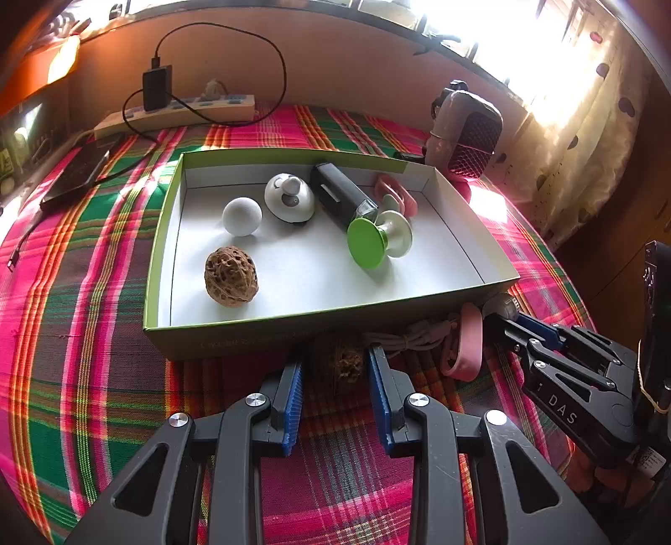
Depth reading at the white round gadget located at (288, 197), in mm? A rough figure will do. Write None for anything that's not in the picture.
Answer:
169
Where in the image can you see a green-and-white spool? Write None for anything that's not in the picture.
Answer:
(378, 241)
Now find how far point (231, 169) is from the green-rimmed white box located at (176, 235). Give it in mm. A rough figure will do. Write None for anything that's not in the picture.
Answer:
72
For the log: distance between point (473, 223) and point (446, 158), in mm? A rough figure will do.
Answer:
128
